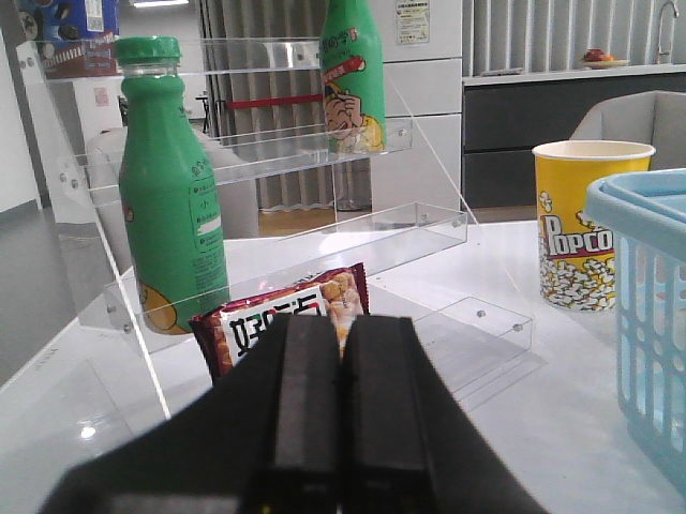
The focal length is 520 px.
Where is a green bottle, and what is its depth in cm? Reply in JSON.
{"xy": [167, 187], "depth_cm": 35.3}
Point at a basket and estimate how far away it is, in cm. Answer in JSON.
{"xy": [641, 206], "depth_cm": 31.9}
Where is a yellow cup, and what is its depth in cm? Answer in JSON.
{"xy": [575, 246], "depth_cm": 57.0}
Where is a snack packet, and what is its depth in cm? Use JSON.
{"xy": [227, 331], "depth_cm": 35.0}
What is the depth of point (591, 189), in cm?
37.1
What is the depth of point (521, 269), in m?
0.729
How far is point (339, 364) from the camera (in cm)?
9.9
